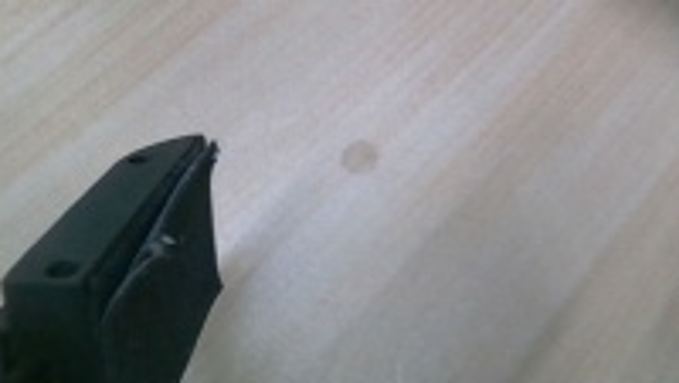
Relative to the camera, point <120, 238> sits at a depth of 7.8 cm.
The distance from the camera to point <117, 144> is 13.0 cm.
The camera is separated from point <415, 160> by 13.2 cm.
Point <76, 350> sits 7.1 cm from the camera.
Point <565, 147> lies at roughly 13.4 cm from the camera.
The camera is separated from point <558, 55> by 14.1 cm.
